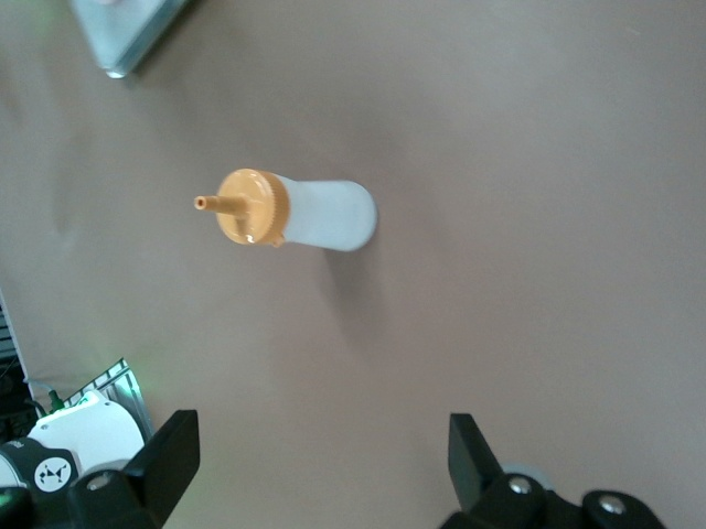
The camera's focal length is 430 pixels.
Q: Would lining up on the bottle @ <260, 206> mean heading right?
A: no
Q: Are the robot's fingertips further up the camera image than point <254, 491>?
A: Yes.
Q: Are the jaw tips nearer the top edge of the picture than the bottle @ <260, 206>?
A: No.
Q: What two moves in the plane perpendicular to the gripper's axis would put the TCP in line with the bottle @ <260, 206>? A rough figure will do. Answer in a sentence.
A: Move the gripper 5 centimeters to the left and 9 centimeters up.
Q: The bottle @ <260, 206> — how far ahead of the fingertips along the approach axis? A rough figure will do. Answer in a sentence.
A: In the pointing direction, the distance still to close between the jaws and the bottle @ <260, 206> is 14 centimeters.
